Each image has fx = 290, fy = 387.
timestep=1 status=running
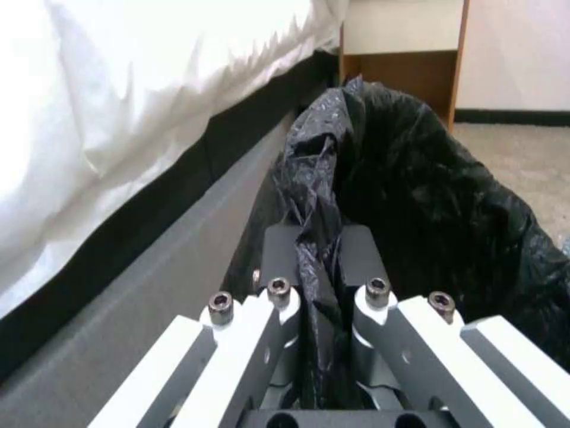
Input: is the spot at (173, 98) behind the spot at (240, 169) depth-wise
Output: No.
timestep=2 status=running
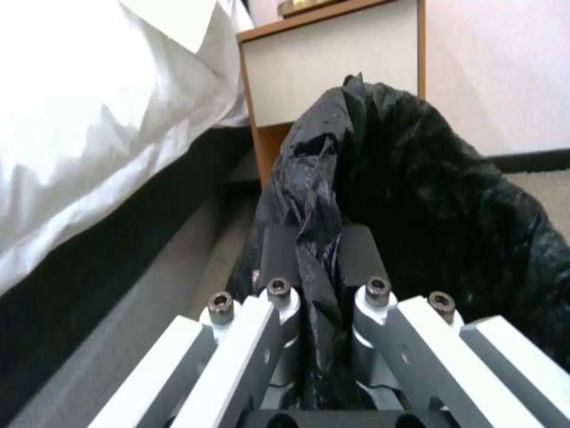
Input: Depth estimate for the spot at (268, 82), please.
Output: Roughly 673 millimeters.
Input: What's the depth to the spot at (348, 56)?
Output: Roughly 601 millimeters.
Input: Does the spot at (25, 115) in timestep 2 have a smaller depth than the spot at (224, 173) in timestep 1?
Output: Yes.
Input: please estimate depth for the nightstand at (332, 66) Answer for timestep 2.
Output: Roughly 617 millimeters.
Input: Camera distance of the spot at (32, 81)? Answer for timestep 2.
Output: Roughly 300 millimeters.
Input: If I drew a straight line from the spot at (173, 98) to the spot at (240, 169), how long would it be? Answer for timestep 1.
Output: Roughly 289 millimeters.
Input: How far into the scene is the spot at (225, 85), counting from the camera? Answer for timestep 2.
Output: Roughly 587 millimeters.
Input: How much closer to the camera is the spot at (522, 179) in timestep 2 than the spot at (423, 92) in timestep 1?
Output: 265 millimeters.
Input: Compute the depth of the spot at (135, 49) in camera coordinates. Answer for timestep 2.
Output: Roughly 418 millimeters.
